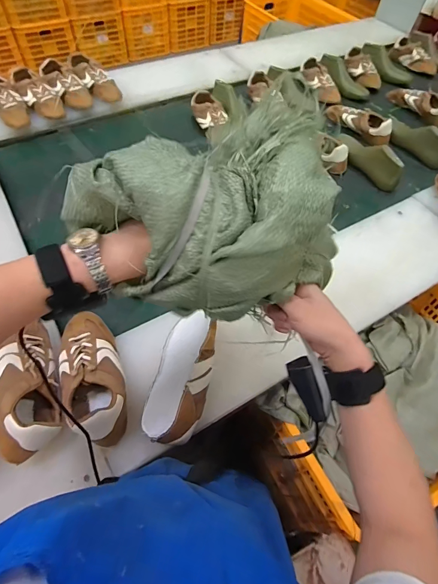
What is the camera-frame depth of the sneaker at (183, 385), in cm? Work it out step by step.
Edges: (204, 312), (160, 443)
Actual size across the view ≈ 24.9 cm
Apparent size = √((204 − 160)² + (443 − 312)²) = 138 px
Focal length ≈ 340 px
Distance = focal length × actual size / apparent size = 340 × 24.9 / 138 = 61.3 cm
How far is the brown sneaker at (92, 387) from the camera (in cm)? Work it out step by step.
Edges: (85, 311), (100, 446)
Actual size across the view ≈ 24.2 cm
Apparent size = √((100 − 85)² + (446 − 311)²) = 136 px
Distance = focal length × actual size / apparent size = 340 × 24.2 / 136 = 60.5 cm
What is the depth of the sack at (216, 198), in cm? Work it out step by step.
Edges: (60, 218), (323, 120)
Actual size across the view ≈ 27.3 cm
Apparent size = √((323 − 60)² + (218 − 120)²) = 281 px
Distance = focal length × actual size / apparent size = 340 × 27.3 / 281 = 33.0 cm
